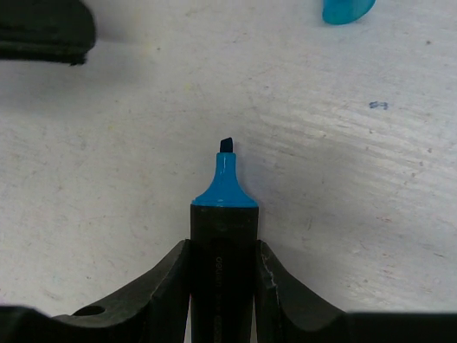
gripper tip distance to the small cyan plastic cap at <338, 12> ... 105 mm
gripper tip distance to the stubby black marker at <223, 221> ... 21 mm
